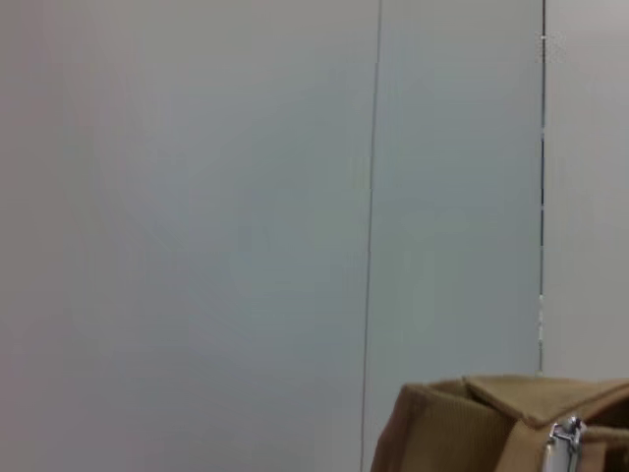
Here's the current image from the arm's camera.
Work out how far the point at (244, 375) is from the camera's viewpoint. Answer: about 19.0 inches
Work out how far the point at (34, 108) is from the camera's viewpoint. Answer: about 14.8 inches
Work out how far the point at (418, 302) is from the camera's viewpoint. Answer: about 26.4 inches
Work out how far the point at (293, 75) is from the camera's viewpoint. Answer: about 21.2 inches
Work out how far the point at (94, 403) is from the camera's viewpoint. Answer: about 15.5 inches
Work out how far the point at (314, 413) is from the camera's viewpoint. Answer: about 21.3 inches
